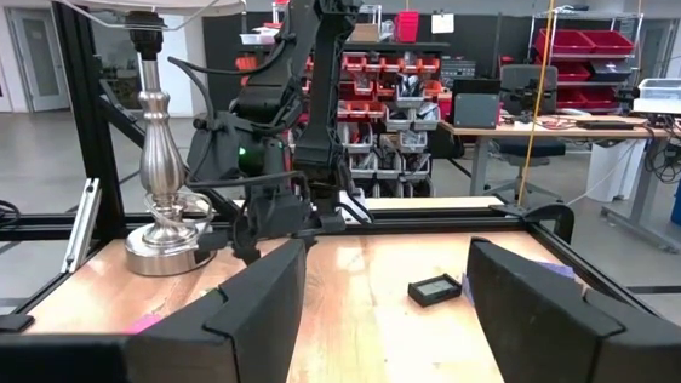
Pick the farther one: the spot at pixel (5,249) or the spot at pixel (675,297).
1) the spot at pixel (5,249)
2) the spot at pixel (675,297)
1)
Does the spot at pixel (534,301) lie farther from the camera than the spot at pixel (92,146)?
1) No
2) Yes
1)
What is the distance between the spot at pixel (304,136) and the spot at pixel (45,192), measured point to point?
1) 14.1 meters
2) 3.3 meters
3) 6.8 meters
2)
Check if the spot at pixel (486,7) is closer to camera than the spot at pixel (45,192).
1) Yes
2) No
2)
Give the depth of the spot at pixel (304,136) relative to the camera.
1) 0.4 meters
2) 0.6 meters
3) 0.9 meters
2)
